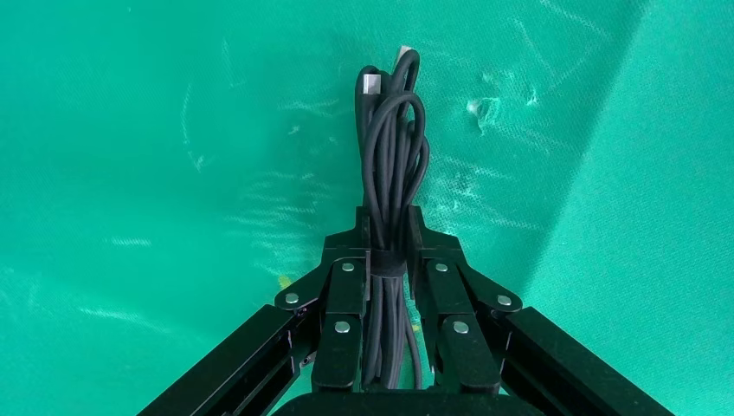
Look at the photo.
Distance from pixel 148,314 to pixel 459,148? Use centimetres.
=> Approx. 18.3 cm
Camera-to-pixel 148,314 range? Use centimetres.
=> Approx. 19.9 cm
What's the 3D distance pixel 350,322 to pixel 513,49? Use centimetres.
=> Approx. 14.7 cm
How far into the scene is pixel 459,148, counting from the camera? Use centimetres.
=> Approx. 18.1 cm
